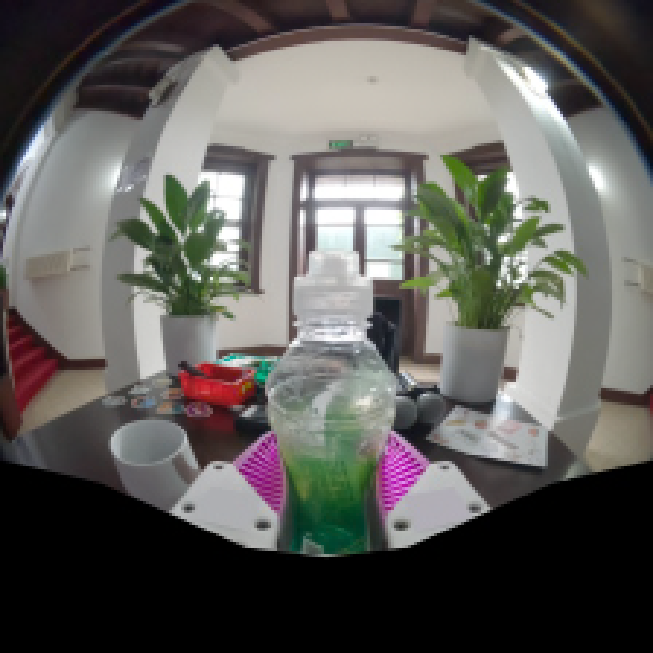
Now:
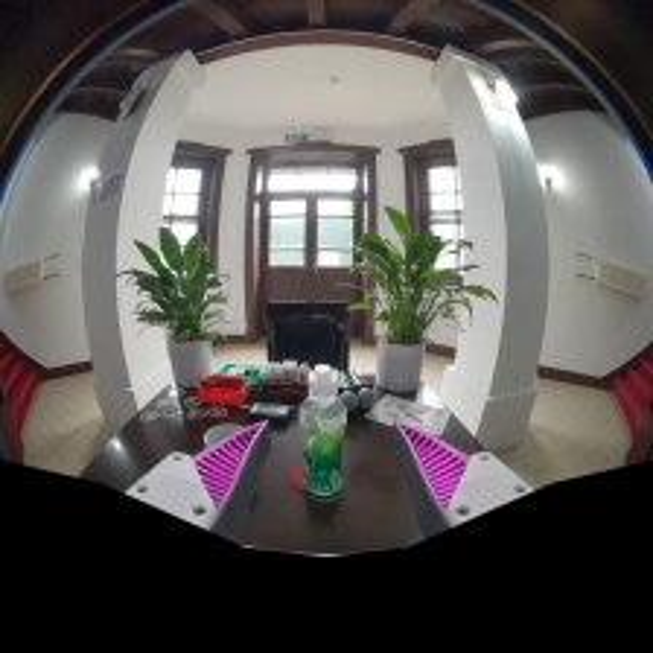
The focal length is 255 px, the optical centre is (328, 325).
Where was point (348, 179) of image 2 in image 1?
[396, 187]
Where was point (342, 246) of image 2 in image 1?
[392, 258]
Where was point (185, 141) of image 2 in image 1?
[225, 144]
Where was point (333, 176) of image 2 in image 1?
[381, 184]
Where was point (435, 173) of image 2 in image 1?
hidden
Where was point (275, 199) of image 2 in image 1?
[321, 207]
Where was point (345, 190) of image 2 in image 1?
[393, 199]
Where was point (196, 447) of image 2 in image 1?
hidden
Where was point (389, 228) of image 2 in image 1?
hidden
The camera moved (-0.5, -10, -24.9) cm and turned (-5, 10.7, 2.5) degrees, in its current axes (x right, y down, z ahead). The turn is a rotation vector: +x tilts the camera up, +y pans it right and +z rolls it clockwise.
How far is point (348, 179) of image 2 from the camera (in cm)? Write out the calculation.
In image 1: (396, 187)
Lens distortion: too large to triangulate
Depth ≈ 349.1 cm
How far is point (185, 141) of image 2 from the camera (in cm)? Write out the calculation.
In image 1: (225, 144)
Lens distortion: too large to triangulate
Depth ≈ 240.9 cm
